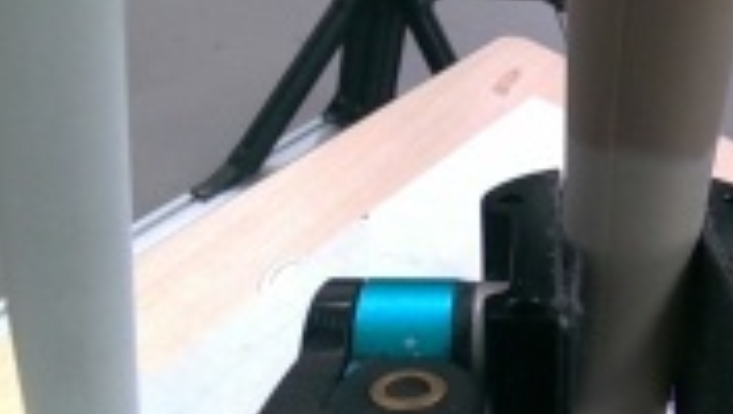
**How much extra depth does point (267, 55) have over point (556, 80)?
Options: 3.8 ft | 8.3 ft**
3.8 ft

**Would you say point (225, 72) or point (540, 374) is farther from the camera?
Options: point (540, 374) | point (225, 72)**
point (225, 72)

**distance from camera to point (333, 97)?
Options: 11.0 ft | 46.6 ft | 22.6 ft | 5.4 ft**
5.4 ft

**Is point (55, 117) nearer to the point the photo was taken from than point (167, 105)?
Options: No | Yes**
Yes

